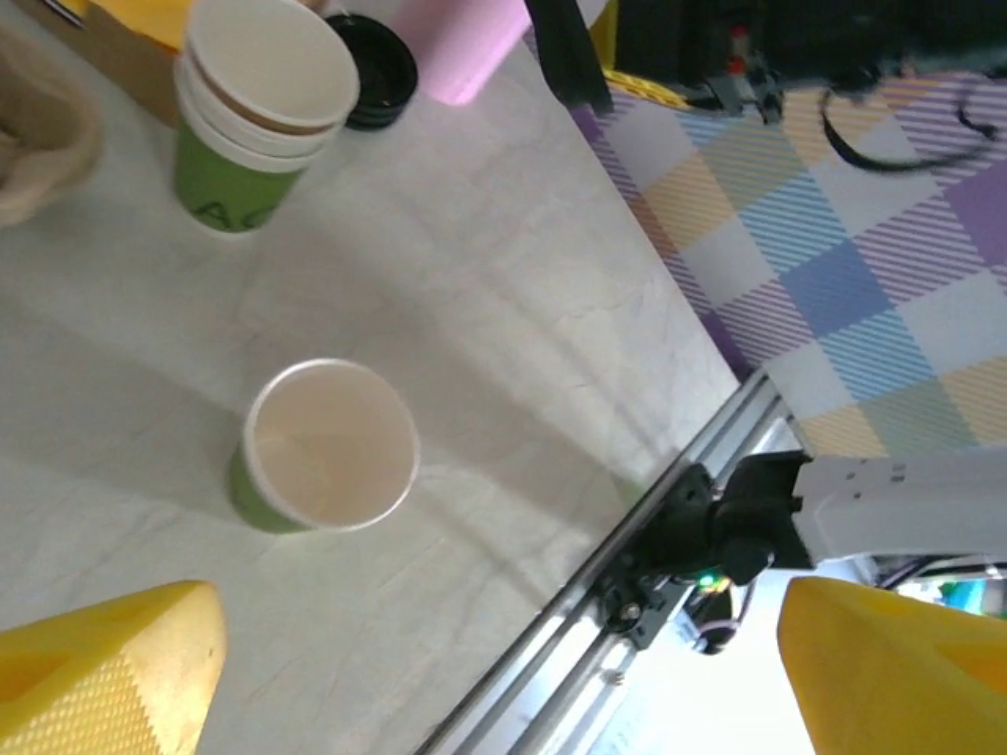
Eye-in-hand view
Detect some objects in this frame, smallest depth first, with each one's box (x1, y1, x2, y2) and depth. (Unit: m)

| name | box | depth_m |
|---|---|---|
| green paper cup | [175, 76, 324, 234] | 0.364 |
| green paper cup | [228, 360, 419, 533] | 0.379 |
| black plastic lid | [326, 14, 419, 131] | 0.521 |
| pink plastic object | [392, 0, 530, 105] | 0.547 |
| checkered cloth | [574, 77, 1007, 455] | 0.664 |

